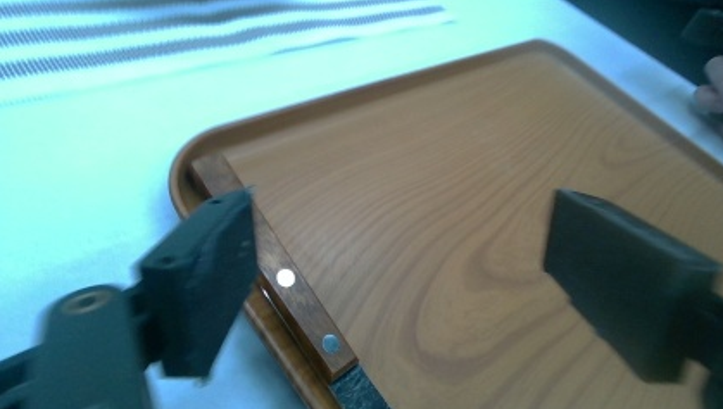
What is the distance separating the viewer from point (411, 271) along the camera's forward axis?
0.164 meters

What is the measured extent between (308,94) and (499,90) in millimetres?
154

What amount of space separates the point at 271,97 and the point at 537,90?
0.221 metres

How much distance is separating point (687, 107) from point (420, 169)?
394 millimetres

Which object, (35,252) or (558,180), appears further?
(558,180)

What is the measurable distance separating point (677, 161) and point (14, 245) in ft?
1.397

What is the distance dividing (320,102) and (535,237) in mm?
136

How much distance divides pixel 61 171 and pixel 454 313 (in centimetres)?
16.7

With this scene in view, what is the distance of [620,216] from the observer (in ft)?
0.254

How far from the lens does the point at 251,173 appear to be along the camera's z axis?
0.548ft

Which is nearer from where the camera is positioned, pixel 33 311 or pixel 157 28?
pixel 33 311

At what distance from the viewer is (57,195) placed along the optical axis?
5.45 inches

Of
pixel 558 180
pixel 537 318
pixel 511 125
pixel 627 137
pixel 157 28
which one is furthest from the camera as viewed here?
pixel 627 137

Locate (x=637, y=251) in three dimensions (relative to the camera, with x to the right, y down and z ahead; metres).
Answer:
(0.053, 0.009, 0.071)

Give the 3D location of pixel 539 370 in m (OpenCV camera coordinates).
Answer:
(0.074, 0.069, 0.154)

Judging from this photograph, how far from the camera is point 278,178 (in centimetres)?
17.0

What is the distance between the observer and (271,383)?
0.122 m

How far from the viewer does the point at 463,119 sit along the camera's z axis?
0.248 metres

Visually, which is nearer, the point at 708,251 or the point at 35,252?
the point at 35,252

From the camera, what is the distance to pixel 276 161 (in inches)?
6.92

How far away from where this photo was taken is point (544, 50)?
0.353 m

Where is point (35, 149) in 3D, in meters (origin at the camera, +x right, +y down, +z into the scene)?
(-0.128, -0.022, 0.147)

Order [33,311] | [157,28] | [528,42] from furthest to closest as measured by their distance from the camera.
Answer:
[528,42], [157,28], [33,311]
